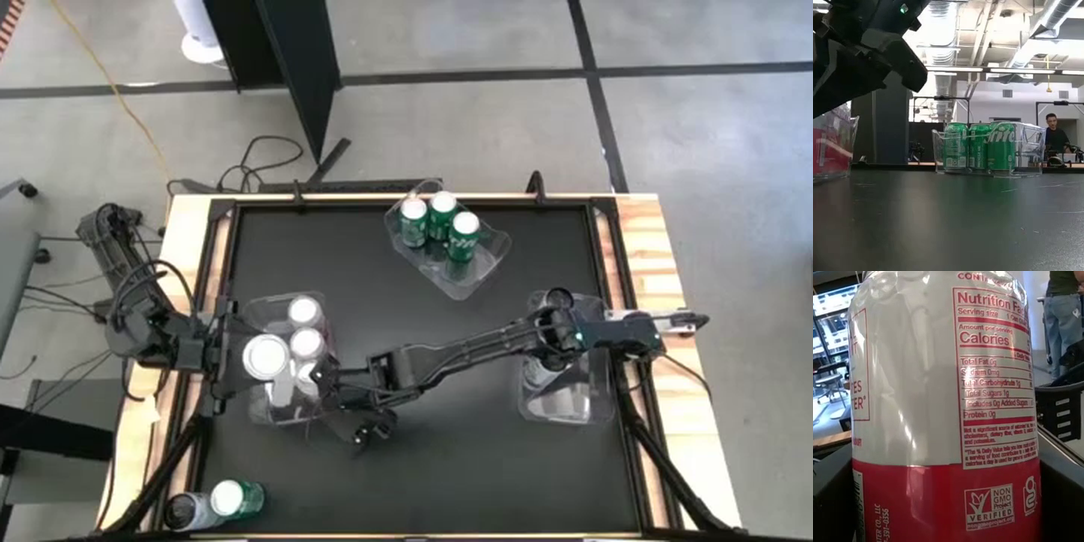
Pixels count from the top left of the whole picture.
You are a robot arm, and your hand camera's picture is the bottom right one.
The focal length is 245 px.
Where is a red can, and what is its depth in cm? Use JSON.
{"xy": [945, 421], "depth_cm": 6.7}
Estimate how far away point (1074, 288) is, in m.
2.37
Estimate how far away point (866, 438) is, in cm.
7.6
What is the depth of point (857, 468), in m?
0.08
